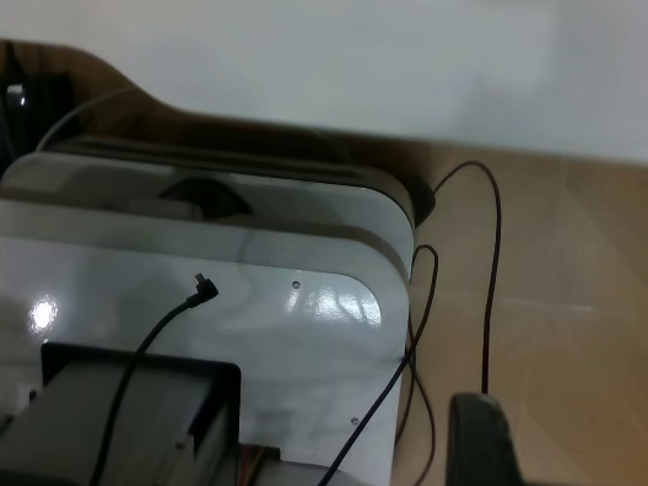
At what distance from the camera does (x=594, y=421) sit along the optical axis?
1.28 metres

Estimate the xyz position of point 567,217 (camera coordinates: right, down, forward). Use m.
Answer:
(0.378, -0.039, 1.154)

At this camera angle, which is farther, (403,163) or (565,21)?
(403,163)

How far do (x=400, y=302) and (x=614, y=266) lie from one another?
0.70 meters

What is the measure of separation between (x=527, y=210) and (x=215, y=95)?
0.87 m

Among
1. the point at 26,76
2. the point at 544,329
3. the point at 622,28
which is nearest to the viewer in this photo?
the point at 622,28

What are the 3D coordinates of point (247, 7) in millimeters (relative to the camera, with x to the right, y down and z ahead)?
(-36, -111, 355)

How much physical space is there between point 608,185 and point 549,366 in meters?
0.32

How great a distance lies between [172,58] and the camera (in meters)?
0.37

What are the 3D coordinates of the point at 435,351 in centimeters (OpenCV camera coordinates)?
(19.0, 18.6, 127.5)

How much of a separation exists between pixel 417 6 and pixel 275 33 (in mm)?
68

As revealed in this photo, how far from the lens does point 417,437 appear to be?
4.417ft

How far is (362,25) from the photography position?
1.152 feet

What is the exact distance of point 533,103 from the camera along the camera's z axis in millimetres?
355

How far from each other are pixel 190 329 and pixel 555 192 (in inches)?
28.06

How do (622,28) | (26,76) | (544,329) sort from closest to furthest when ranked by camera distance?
(622,28) < (26,76) < (544,329)

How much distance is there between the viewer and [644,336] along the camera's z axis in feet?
3.97

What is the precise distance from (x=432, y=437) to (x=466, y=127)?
1065 mm

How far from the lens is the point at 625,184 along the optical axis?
1124 millimetres

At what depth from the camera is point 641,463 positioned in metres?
1.30

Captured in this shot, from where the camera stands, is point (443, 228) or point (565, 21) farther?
point (443, 228)

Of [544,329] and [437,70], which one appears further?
[544,329]

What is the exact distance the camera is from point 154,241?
1.936ft
